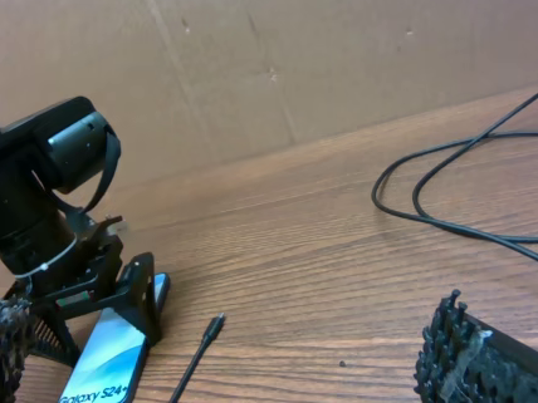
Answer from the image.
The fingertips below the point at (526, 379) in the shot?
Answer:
no
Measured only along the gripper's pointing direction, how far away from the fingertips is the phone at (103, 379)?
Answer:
168 millimetres
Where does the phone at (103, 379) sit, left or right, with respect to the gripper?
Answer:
left
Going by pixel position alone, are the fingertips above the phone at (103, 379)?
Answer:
yes
